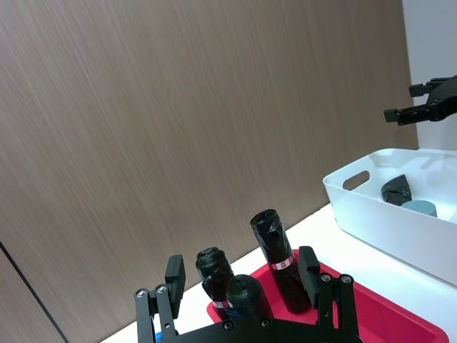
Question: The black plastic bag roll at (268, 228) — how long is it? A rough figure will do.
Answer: 6 inches.

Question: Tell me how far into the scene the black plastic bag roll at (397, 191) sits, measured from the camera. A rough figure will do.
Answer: 23 inches.

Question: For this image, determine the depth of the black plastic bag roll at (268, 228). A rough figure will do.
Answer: 16 inches.

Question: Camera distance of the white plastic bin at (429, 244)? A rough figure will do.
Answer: 15 inches.

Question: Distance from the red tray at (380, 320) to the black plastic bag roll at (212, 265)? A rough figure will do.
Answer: 9 inches.

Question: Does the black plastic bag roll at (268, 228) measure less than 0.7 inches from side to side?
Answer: No.

